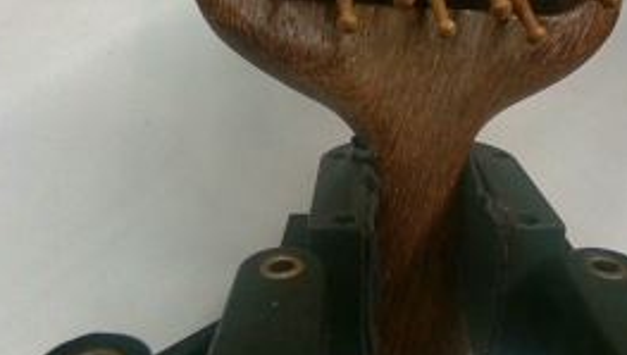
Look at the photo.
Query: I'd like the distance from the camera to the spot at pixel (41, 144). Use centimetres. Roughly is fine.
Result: Roughly 20 cm from the viewpoint.
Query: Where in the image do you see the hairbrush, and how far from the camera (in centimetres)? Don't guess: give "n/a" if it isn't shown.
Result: (420, 36), 9 cm
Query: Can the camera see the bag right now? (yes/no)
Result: no
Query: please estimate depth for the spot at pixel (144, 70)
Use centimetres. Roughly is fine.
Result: 22 cm.
